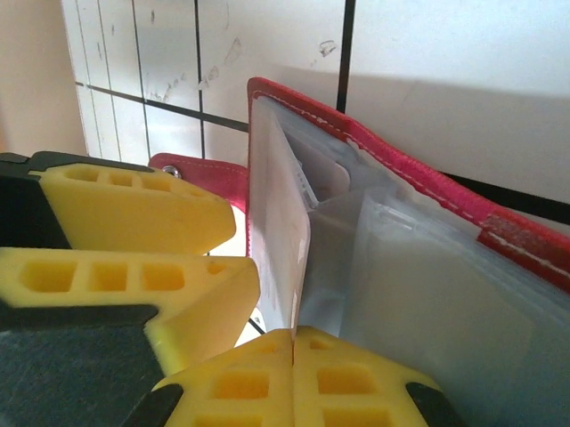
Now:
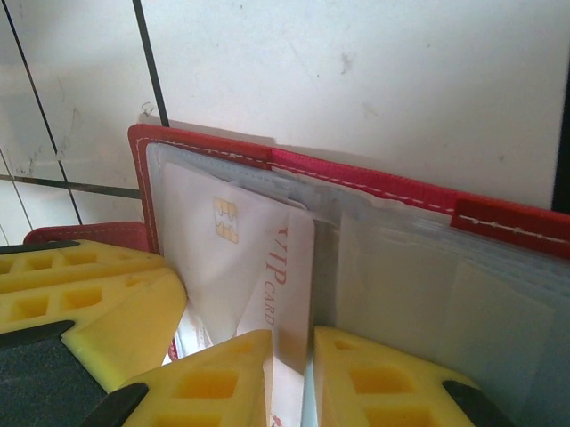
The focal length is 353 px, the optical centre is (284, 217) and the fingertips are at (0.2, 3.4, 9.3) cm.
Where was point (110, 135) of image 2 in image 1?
[268, 71]
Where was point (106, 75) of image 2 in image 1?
[287, 6]
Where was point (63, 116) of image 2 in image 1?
[220, 45]
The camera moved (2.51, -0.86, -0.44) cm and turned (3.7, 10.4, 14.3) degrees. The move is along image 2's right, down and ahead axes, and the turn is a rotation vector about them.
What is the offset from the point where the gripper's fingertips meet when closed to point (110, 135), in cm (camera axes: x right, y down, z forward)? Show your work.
In image 1: (268, 71)
Lens distortion: small
Without the rotation = (268, 71) rotated by (-3.7, -10.4, -14.3) degrees = (171, 109)
Parallax in x = 171 − 110 = 61 px
Pixels from centre = 171 − 284 = -113 px
Depth = (focal length × move right − pixels from centre × move ahead) ÷ parallax = (353 × 2.51 − (-113) × (-0.44)) ÷ 61 = (886.03 − 49.72) ÷ 61 = 836.31 ÷ 61 = 13.7 cm
Right of the camera = (x − centre x) × depth ÷ focal length = (110 − 284) × 13.7 ÷ 353 = -6.8 cm
Down from the camera = (y − centre y) × depth ÷ focal length = (135 − 217) × 13.7 ÷ 353 = -3.2 cm
From the fingertips = (right, down, depth) − fingertips = (-6.8, -3.2, 13.7) − (0.2, 3.4, 9.3) = (-7.0, -6.6, 4.4) cm
Between the fingers? no
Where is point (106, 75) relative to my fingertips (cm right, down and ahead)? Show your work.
In image 1: (287, 6)
Lens distortion: small
Without the rotation = (287, 6) rotated by (-3.7, -10.4, -14.3) degrees = (174, 44)
Parallax in x = 174 − 106 = 68 px
Pixels from centre = 174 − 284 = -110 px
Depth = (focal length × move right − pixels from centre × move ahead) ÷ parallax = (353 × 2.51 − (-110) × (-0.44)) ÷ 68 = (886.03 − 48.4) ÷ 68 = 837.63 ÷ 68 = 12.3 cm
Right of the camera = (x − centre x) × depth ÷ focal length = (106 − 284) × 12.3 ÷ 353 = -6.2 cm
Down from the camera = (y − centre y) × depth ÷ focal length = (75 − 217) × 12.3 ÷ 353 = -4.9 cm
From the fingertips = (right, down, depth) − fingertips = (-6.2, -4.9, 12.3) − (0.2, 3.4, 9.3) = (-6.4, -8.3, 3.0) cm
Between the fingers? no
